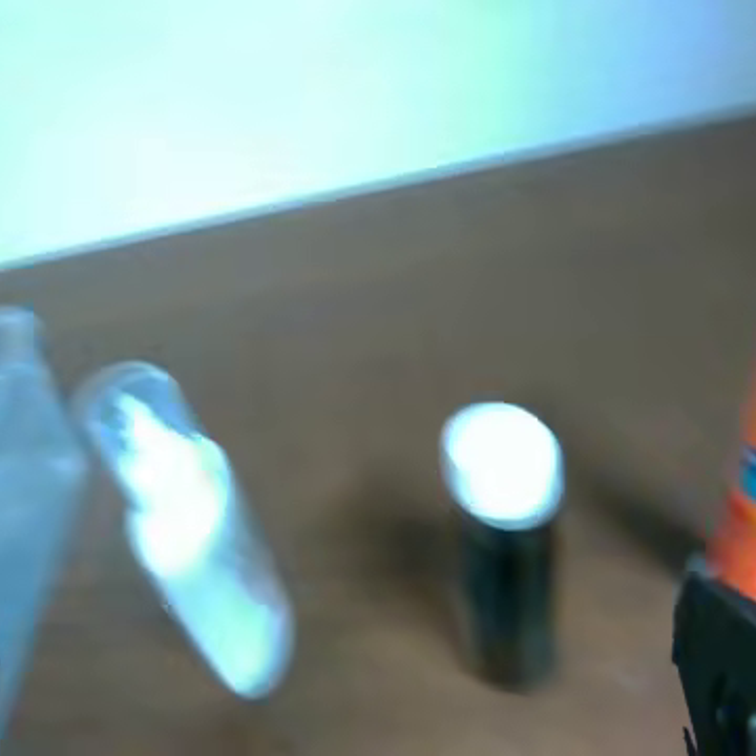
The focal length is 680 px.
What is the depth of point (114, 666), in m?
0.30
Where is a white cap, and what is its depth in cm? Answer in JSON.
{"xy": [500, 448], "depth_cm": 19.4}
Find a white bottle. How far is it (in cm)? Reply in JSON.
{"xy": [198, 544], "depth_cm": 21.9}
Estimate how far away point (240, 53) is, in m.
0.56
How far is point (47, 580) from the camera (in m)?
0.34
